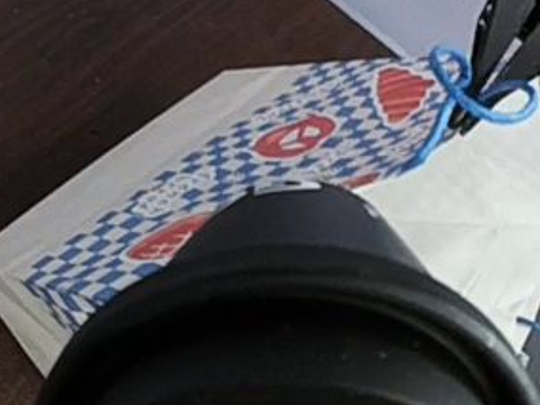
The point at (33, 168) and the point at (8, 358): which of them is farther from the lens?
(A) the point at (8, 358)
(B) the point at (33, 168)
(B) the point at (33, 168)

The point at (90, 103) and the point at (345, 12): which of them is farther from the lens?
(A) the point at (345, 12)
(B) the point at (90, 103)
(A) the point at (345, 12)

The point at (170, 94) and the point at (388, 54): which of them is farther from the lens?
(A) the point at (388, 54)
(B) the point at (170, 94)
(A) the point at (388, 54)

